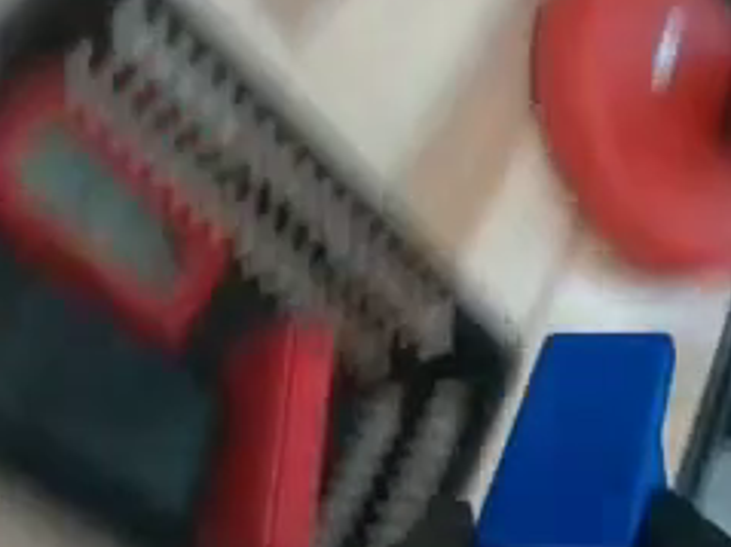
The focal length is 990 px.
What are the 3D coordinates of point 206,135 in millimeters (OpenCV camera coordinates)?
(-38, -33, 249)

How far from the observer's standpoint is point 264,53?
308mm

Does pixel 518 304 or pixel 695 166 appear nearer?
pixel 518 304

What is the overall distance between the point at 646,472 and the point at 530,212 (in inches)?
10.86

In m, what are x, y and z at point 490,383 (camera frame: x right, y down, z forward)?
(0.034, 0.030, 0.266)

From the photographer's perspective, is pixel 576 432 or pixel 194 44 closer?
pixel 576 432

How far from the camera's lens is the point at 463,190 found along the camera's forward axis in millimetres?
348

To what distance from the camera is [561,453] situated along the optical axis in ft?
0.334

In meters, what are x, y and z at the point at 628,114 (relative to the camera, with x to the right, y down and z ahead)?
(0.102, -0.061, 0.382)

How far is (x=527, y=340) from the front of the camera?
1.153 feet

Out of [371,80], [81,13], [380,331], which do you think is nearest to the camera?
[81,13]

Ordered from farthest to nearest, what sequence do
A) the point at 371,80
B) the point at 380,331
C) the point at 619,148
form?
the point at 619,148
the point at 371,80
the point at 380,331

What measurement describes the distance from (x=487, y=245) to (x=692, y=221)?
10.0 centimetres

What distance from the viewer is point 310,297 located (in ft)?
0.848

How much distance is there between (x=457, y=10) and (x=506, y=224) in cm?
8.0

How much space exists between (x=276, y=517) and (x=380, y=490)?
0.039m

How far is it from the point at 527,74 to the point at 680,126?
0.224ft

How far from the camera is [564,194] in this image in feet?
1.257

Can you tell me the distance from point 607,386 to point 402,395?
0.164 m

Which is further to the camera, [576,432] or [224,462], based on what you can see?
[224,462]

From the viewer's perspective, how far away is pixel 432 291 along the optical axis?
26.9 cm

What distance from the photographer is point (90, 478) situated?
22.1cm

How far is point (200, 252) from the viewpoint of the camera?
24.7 cm
